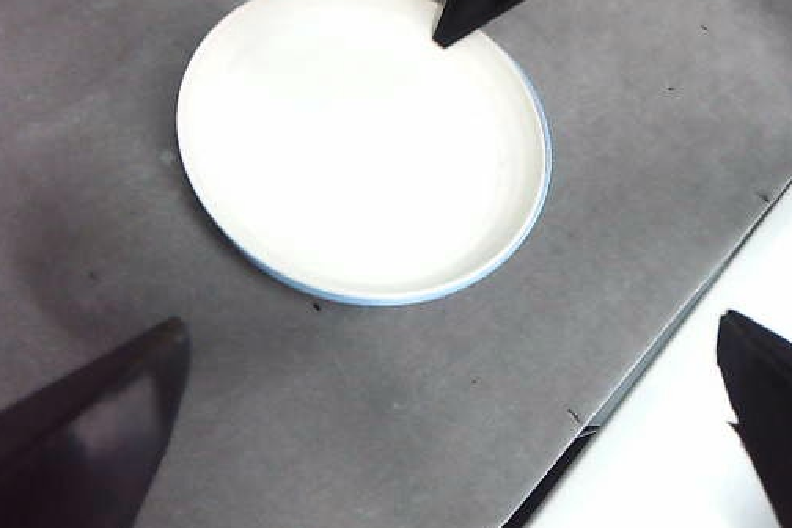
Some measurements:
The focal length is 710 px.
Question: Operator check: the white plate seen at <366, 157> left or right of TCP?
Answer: Left

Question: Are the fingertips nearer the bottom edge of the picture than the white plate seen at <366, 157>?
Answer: Yes

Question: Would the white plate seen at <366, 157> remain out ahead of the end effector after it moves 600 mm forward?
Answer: No

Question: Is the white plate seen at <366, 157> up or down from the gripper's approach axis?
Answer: Down

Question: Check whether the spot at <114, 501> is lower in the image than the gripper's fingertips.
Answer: Yes

